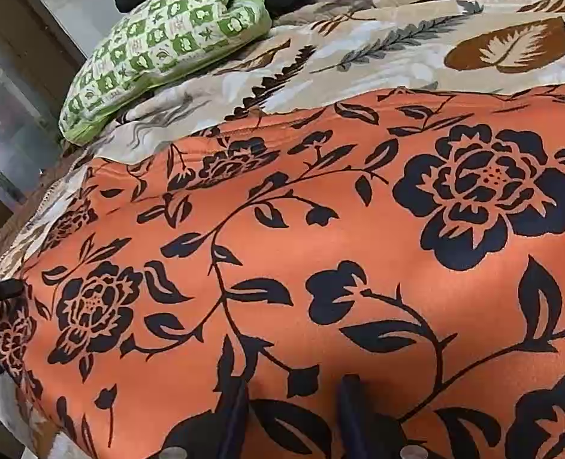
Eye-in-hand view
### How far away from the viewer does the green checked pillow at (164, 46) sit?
54.2 cm

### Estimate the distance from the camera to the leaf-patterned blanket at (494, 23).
31.1 cm

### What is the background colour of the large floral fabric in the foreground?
Orange.

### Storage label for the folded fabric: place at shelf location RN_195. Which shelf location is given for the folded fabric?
RN_195

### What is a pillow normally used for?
It is normally used to support the head while resting or sleeping.

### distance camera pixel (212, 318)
14.3 cm

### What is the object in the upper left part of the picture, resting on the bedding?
It is a pillow with a checked pattern.

